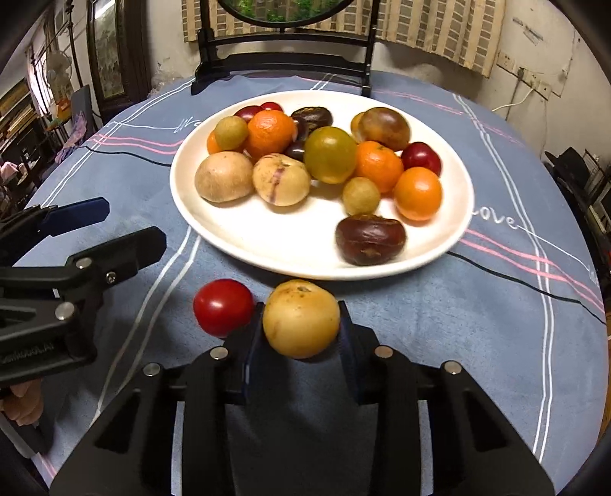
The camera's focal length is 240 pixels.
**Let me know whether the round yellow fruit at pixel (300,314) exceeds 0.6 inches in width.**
Yes.

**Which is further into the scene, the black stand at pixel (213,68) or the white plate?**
The black stand is farther.

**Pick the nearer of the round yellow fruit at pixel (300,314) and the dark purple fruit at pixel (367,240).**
The round yellow fruit is nearer the lens.

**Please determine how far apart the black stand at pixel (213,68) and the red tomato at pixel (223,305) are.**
About 20.9 inches, straight-line.

